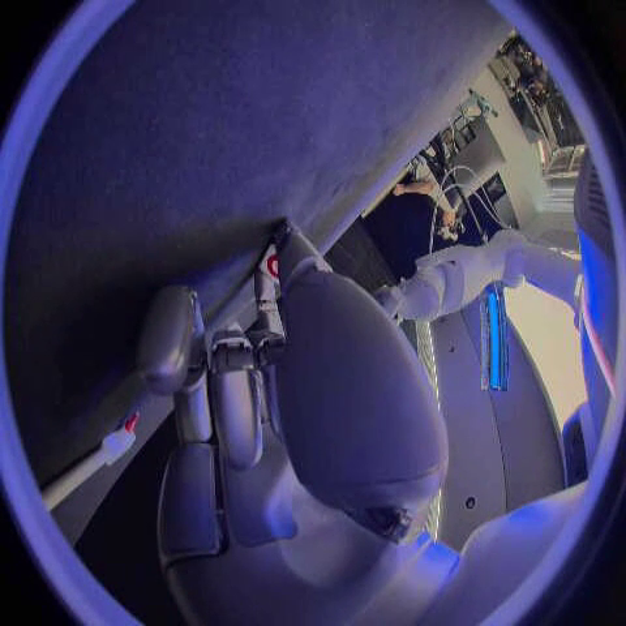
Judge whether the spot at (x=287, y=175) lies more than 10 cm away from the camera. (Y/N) N
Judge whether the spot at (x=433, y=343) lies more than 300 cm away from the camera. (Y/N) N
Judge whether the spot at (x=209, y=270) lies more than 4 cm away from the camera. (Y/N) Y
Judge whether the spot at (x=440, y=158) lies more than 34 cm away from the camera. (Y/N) Y
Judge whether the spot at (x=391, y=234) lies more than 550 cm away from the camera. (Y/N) N
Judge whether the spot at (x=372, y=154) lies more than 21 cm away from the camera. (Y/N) N
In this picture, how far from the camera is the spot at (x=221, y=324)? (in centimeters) about 16.6 cm
